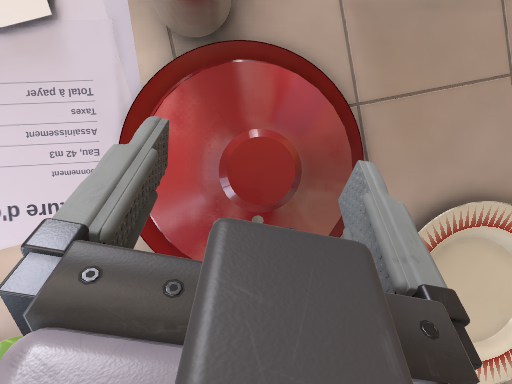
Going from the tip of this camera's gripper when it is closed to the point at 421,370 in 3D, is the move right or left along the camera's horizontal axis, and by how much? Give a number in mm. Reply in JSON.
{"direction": "right", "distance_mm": 33}

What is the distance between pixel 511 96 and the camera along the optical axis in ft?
1.061

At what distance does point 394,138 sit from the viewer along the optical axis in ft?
1.036

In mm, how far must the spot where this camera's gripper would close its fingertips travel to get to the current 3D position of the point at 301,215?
72

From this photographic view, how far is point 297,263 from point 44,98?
1.064 feet

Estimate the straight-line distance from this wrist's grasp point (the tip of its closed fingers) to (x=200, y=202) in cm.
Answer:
6.4

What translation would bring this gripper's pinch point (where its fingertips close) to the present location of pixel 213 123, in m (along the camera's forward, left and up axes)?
(0.041, 0.030, 0.030)

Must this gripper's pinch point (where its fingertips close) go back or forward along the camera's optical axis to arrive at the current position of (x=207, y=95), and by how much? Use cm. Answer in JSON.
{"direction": "forward", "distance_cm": 5.9}

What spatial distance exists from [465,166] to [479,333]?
18.6 cm

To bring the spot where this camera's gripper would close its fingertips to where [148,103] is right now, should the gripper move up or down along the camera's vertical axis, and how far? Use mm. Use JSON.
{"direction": "up", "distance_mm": 64}

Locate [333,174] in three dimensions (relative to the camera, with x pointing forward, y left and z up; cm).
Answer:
(22.9, -5.8, 1.3)

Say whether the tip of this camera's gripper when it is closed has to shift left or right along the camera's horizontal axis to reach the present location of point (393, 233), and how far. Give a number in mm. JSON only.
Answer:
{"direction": "right", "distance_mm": 49}

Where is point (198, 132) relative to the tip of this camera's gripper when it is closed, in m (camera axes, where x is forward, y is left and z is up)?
(0.045, 0.041, 0.024)

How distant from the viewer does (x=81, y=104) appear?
0.286 meters

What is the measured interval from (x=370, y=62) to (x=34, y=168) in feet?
1.128

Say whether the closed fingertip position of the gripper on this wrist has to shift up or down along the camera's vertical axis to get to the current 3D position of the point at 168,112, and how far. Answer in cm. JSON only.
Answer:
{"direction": "up", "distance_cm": 4.4}

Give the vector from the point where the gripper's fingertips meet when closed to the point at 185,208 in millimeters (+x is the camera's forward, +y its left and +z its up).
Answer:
(57, 52, -27)

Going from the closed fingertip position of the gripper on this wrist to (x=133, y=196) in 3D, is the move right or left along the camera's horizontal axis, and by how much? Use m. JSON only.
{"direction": "left", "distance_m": 0.044}

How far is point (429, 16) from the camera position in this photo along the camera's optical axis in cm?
30.9

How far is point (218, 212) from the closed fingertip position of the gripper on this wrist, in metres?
0.056
